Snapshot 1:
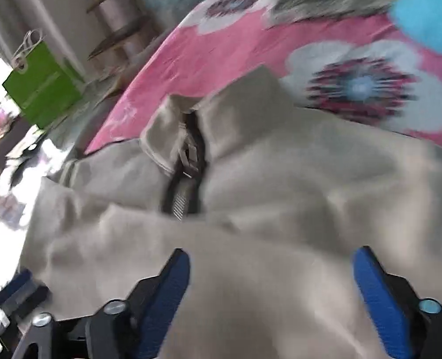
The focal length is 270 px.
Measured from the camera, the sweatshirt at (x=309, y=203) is 17.9 cm away.
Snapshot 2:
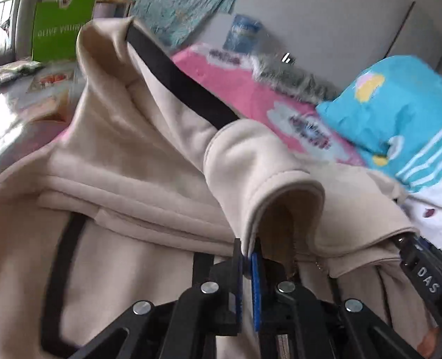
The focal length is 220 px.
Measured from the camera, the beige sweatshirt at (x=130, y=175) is 16.7 cm away.
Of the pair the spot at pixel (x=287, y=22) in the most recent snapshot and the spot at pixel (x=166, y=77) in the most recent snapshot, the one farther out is the spot at pixel (x=287, y=22) in the most recent snapshot.
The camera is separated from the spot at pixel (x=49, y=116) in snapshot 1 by 73.3 cm.
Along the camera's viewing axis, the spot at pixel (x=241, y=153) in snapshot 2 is 11.8 cm out.
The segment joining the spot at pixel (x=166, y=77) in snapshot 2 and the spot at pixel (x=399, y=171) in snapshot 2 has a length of 42.5 cm.
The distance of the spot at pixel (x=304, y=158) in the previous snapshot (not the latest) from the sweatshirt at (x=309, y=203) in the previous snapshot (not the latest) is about 4.2 cm.
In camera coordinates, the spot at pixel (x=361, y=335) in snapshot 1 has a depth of 12.3 cm.
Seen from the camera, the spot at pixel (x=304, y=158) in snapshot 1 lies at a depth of 20.4 cm.
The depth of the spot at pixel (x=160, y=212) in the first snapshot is 24.5 cm.
